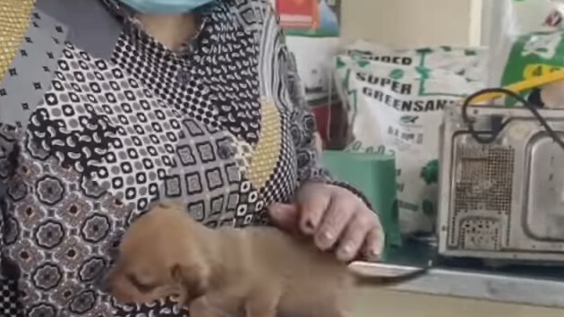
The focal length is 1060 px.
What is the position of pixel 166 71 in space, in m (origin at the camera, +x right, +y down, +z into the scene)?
(-0.08, -0.06, 0.72)

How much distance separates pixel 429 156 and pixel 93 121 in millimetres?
731

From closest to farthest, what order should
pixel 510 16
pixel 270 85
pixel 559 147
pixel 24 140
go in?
pixel 24 140 < pixel 270 85 < pixel 559 147 < pixel 510 16

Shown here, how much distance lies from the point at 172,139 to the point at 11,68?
0.11m

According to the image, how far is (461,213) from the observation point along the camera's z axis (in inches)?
43.8

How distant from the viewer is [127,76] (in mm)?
697

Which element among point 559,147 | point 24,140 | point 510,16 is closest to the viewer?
point 24,140

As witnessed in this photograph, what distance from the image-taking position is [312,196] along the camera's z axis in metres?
0.79

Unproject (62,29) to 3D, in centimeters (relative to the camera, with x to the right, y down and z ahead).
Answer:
(-14, -8, 69)

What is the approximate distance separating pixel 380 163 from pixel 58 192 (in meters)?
0.62

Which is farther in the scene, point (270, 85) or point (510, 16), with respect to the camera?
point (510, 16)

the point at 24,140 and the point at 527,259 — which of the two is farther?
the point at 527,259

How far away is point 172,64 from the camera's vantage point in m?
0.73

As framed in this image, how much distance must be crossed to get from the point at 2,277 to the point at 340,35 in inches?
40.7

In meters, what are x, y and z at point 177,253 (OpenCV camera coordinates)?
(-0.06, 0.06, 0.62)

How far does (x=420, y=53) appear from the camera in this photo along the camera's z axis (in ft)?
4.77

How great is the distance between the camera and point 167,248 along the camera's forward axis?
625mm

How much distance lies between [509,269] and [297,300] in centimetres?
48

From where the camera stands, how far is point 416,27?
1.67 metres

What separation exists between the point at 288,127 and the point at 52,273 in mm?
229

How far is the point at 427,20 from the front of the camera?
1672 mm

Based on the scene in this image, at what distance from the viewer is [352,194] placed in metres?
0.84
